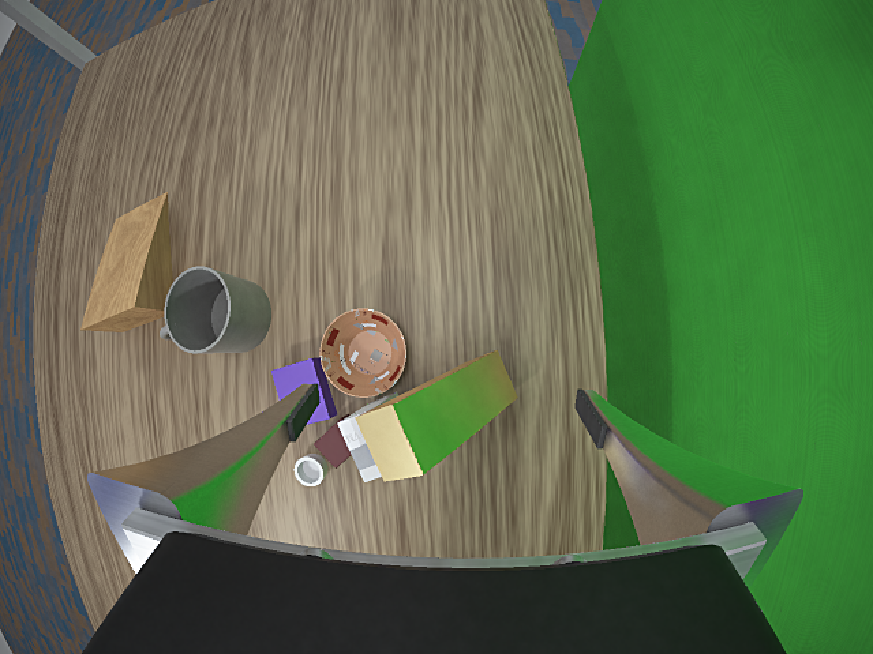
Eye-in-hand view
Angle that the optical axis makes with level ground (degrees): 86
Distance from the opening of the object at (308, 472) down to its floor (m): 0.016
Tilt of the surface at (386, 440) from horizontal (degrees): 33
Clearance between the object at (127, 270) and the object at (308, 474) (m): 0.258
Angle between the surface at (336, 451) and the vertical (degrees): 90
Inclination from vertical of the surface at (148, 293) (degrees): 0
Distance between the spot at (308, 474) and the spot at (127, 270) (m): 0.352
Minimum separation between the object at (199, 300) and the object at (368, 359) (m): 0.083
